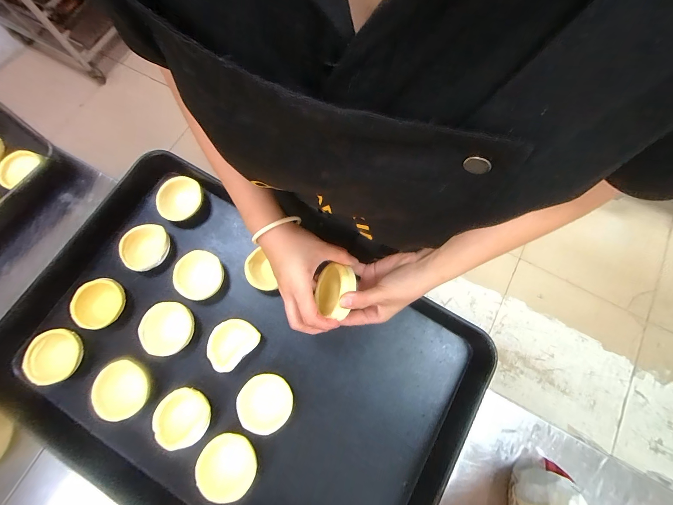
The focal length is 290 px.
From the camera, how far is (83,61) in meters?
1.555

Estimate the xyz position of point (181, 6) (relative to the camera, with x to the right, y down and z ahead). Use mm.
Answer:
(-75, -119, 142)

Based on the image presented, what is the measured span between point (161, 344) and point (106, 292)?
11.8cm

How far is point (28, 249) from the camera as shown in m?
0.482

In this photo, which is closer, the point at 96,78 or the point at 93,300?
the point at 93,300

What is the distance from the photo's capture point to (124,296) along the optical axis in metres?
0.433

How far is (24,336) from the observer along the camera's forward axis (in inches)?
16.00

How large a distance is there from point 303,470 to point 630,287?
65.55 inches

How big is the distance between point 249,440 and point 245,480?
43mm

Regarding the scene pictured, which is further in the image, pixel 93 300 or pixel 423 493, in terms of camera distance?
pixel 93 300

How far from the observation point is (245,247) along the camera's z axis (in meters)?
0.467

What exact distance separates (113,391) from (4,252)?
308 millimetres

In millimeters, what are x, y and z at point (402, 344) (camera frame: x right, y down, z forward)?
(98, 135, 434)

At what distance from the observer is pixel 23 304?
1.296 feet

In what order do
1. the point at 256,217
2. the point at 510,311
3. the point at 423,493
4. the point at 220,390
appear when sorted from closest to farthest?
the point at 256,217 < the point at 423,493 < the point at 220,390 < the point at 510,311

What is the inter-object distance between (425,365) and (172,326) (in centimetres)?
36.5

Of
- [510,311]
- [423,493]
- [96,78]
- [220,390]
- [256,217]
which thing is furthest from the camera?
[96,78]

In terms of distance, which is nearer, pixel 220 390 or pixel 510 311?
pixel 220 390

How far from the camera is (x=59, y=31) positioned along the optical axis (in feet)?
4.633

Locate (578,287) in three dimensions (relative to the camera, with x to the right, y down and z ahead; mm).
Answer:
(1108, 160, 1348)

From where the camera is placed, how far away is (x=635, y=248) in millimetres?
1397

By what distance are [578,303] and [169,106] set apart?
2397mm

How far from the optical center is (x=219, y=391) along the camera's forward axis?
1.380 feet
